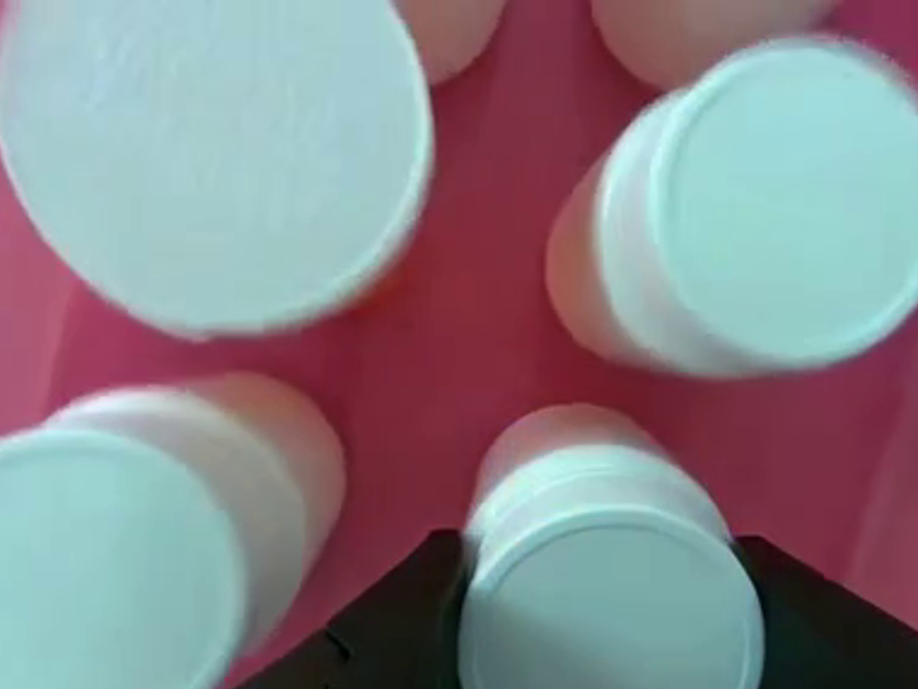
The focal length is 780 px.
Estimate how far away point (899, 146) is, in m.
0.09
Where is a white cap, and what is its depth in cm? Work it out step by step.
Pixel: (213, 122)
Edge pixels: (6, 166), (428, 166)
Size in pixels = 428 - 6 = 422 px
Actual size ≈ 4.5 cm
Depth = focal length * actual size / size in pixels = 780 * 4.5 / 422 = 8.3 cm
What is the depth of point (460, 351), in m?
0.16
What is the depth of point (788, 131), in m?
0.09
